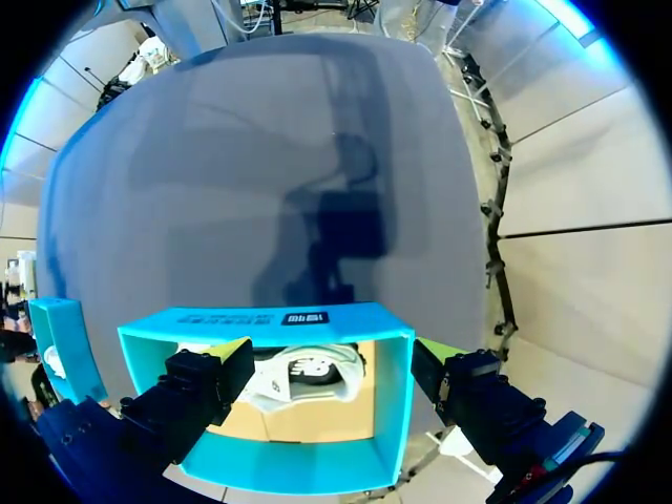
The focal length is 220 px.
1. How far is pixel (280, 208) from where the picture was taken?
33.4 cm.
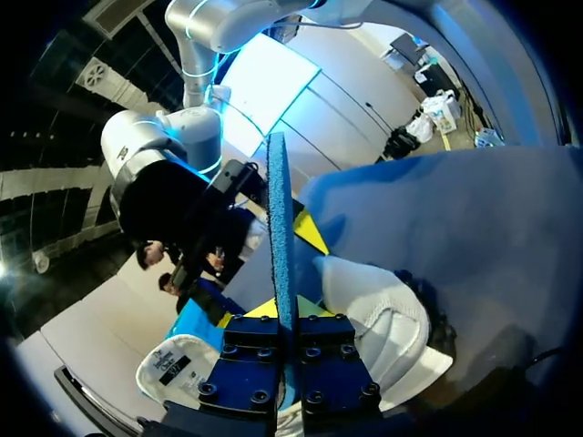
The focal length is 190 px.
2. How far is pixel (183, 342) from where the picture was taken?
11.4 cm.
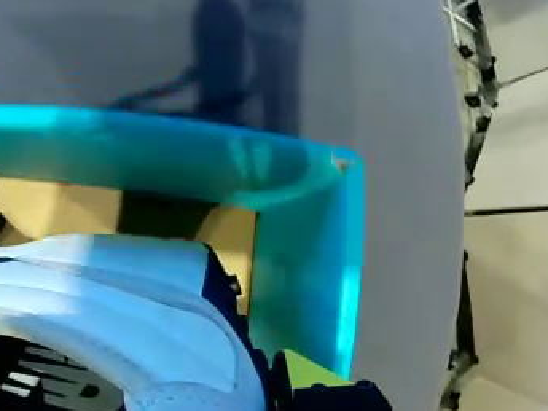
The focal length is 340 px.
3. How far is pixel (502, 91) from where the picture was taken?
135.2 cm.
